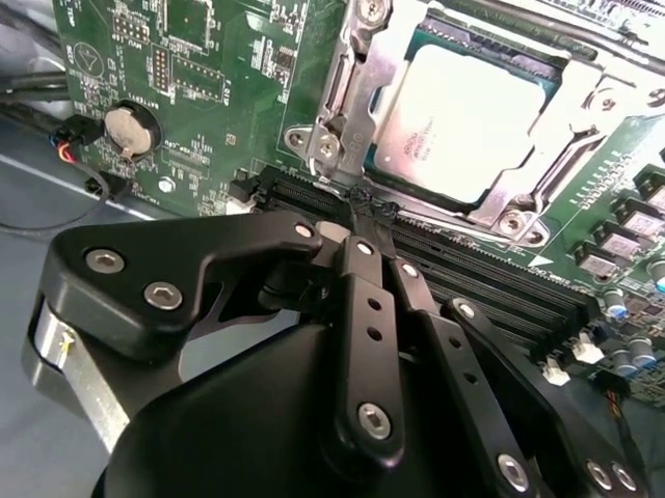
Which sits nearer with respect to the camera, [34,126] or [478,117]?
[478,117]

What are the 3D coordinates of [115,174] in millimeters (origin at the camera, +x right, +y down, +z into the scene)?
(-100, -33, 190)

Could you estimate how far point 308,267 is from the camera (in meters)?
0.112

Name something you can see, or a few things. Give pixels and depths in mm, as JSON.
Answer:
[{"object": "closed cpu cover", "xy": [353, 93], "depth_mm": 128}]

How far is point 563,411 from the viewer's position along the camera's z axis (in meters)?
0.089

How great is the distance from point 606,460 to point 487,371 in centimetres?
3.0

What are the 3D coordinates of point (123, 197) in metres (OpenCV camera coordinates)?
(-0.098, -0.023, 0.194)

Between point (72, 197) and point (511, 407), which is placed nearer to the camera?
point (511, 407)

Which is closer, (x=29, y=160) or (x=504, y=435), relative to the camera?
(x=504, y=435)

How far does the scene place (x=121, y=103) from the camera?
0.159 m

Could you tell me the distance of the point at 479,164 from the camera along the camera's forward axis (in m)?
0.131

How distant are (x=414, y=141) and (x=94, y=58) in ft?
0.404

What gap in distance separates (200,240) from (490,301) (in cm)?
13.1

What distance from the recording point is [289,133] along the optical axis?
0.150 metres

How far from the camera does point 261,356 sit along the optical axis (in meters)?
0.074

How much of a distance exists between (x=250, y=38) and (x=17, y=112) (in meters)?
0.145

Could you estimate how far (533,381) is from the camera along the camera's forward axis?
3.84 inches

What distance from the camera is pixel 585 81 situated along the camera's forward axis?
109 mm
